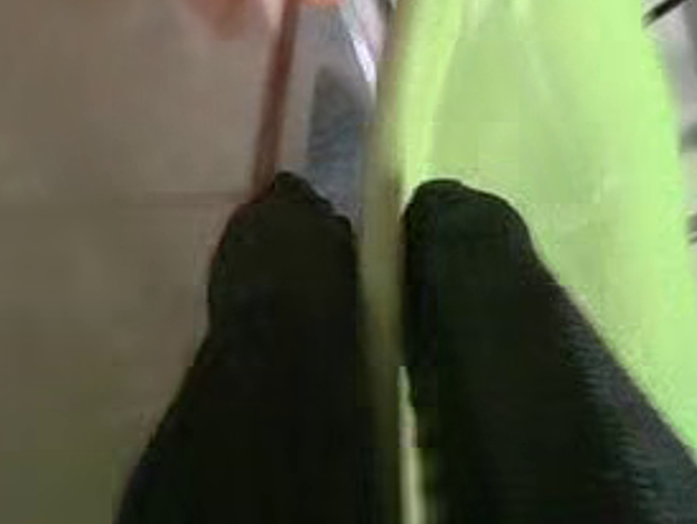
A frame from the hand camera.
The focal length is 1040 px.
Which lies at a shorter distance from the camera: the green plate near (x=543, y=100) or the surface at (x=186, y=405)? I'd say the surface at (x=186, y=405).
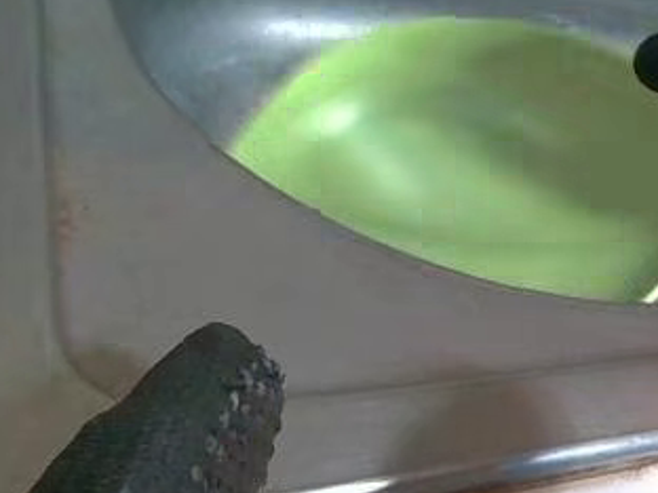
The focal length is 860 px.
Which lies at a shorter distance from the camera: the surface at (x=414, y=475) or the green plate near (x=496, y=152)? I'd say the surface at (x=414, y=475).
